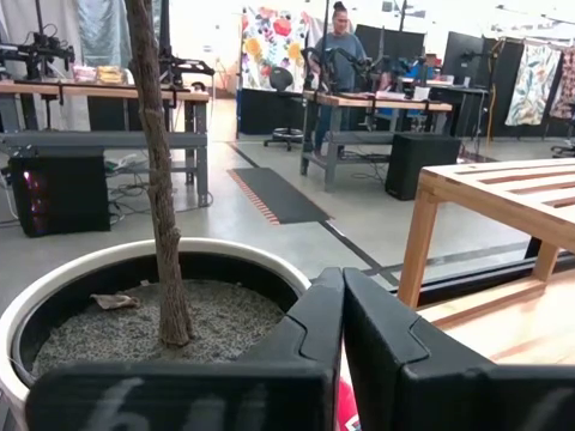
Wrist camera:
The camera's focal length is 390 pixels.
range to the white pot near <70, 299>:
0.28 meters
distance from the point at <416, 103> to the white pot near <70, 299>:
3.46 meters
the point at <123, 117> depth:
3.57 meters
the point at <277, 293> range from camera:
0.29 meters
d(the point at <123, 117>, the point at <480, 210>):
3.76 meters
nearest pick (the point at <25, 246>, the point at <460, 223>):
The point at <25, 246>
